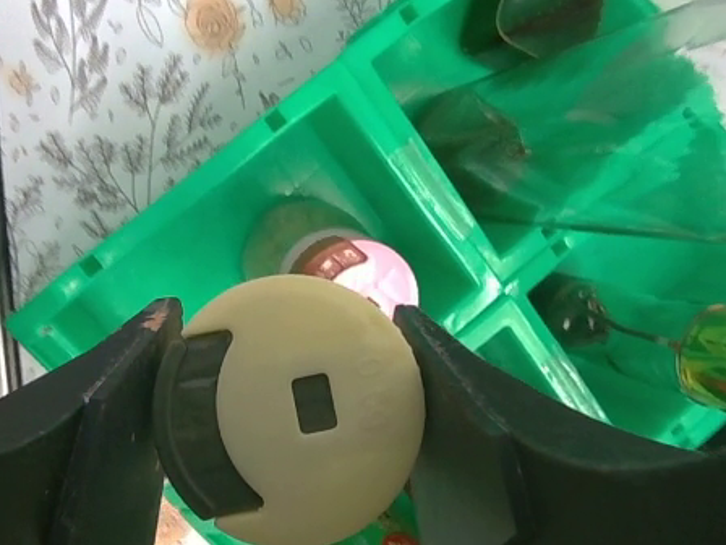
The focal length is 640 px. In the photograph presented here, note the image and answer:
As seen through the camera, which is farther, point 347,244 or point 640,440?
point 347,244

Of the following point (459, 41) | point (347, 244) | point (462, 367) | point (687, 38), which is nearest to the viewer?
point (462, 367)

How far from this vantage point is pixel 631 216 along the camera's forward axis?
0.209 meters

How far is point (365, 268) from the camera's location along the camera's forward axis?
0.221 m

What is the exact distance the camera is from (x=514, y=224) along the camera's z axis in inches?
11.27

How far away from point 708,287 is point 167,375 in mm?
356

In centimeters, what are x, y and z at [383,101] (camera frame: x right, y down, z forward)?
(0.8, -6.8, 25.3)

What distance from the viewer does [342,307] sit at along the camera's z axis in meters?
0.113

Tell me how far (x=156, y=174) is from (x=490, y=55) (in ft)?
0.596

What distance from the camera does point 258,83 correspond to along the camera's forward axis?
31.5 cm

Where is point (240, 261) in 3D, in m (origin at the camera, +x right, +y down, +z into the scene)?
(-0.062, -0.005, 0.316)

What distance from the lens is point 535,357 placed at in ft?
0.940

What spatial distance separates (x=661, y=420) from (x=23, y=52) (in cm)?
35.3

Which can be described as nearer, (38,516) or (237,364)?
(38,516)

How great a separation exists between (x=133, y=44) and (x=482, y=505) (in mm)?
282

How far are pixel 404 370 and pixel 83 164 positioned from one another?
240 millimetres

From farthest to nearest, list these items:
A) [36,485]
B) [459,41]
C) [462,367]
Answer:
[459,41] → [462,367] → [36,485]

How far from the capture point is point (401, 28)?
255 mm

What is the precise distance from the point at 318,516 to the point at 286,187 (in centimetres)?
22.8

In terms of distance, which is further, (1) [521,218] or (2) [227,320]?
(1) [521,218]

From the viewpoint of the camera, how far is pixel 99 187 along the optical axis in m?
0.297

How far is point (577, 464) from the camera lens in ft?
0.192

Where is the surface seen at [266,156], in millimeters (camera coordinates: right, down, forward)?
(-48, -58, 314)
